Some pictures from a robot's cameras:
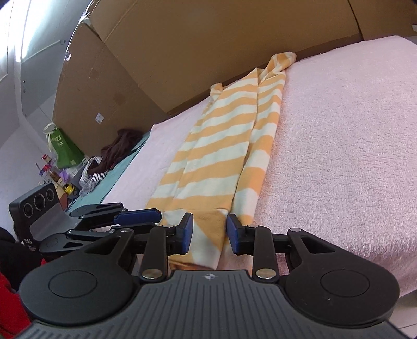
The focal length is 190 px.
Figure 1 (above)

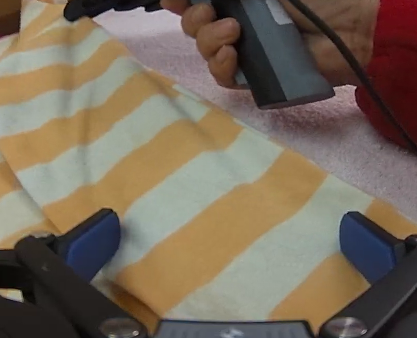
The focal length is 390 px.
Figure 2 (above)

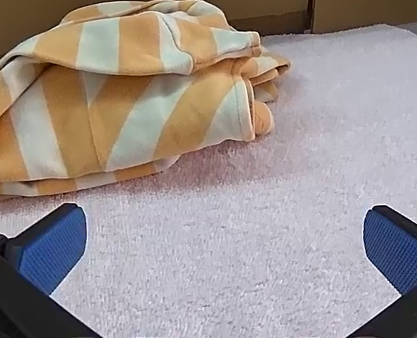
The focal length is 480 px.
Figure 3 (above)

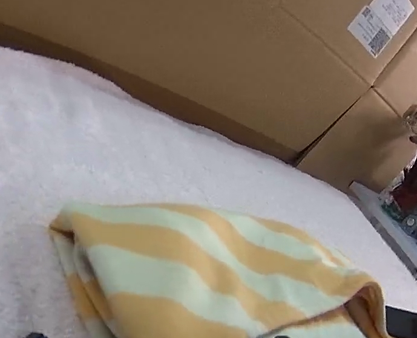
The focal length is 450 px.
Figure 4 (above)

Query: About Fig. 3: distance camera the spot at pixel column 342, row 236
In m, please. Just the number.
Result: 0.253
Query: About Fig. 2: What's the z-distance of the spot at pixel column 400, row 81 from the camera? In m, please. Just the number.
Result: 0.197
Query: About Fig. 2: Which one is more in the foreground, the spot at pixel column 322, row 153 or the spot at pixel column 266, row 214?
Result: spot at pixel column 266, row 214
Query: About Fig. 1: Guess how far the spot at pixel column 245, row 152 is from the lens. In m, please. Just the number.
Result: 0.236
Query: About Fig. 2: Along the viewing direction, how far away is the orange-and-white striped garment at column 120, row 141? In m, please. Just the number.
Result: 0.201
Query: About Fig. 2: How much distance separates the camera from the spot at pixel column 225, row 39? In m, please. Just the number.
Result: 0.221
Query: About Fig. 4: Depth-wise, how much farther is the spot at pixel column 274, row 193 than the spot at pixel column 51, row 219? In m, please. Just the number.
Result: 0.245
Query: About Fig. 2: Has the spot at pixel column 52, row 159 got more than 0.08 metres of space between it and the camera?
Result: yes
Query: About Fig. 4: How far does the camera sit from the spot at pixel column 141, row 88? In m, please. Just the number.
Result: 0.454
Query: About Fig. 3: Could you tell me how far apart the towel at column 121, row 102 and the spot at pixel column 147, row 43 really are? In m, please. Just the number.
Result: 0.038
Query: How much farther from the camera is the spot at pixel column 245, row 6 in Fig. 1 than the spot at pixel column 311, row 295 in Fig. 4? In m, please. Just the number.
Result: 0.126
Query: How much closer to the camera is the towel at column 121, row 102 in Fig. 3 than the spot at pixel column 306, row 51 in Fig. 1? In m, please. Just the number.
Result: 0.090
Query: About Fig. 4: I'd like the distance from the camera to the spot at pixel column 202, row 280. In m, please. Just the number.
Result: 0.171
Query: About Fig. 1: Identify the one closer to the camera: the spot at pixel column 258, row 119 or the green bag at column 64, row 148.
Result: spot at pixel column 258, row 119
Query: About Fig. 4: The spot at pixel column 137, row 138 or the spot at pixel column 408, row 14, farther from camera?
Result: spot at pixel column 408, row 14
